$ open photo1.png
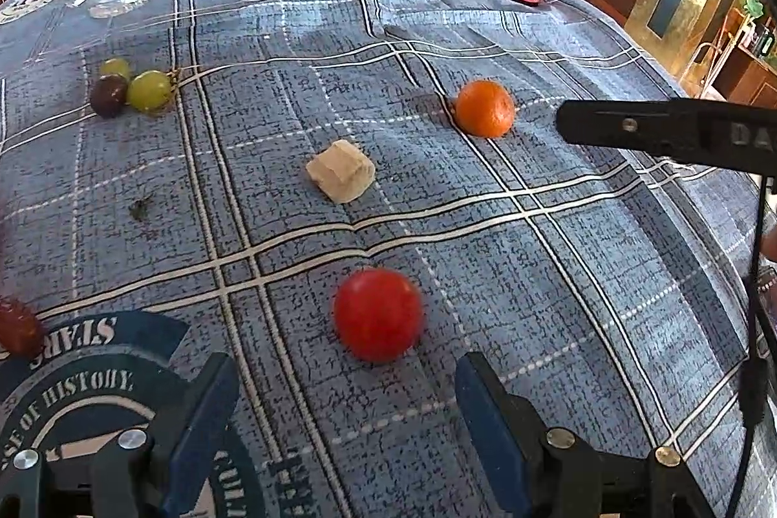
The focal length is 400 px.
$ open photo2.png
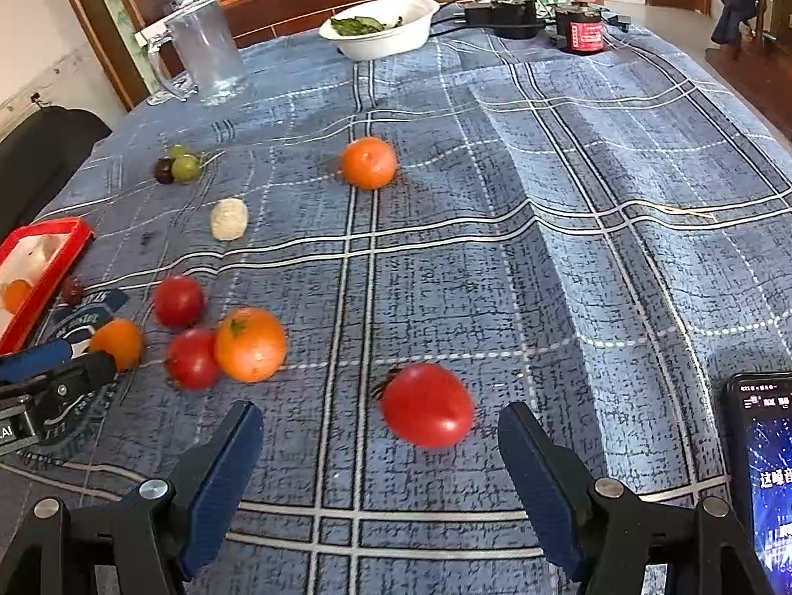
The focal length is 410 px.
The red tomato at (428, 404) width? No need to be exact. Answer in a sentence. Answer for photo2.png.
The breadth of the red tomato at (428, 404) is about 4 cm.
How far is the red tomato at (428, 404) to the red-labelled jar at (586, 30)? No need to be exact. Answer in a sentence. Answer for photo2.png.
The red tomato at (428, 404) and the red-labelled jar at (586, 30) sit about 45 cm from each other.
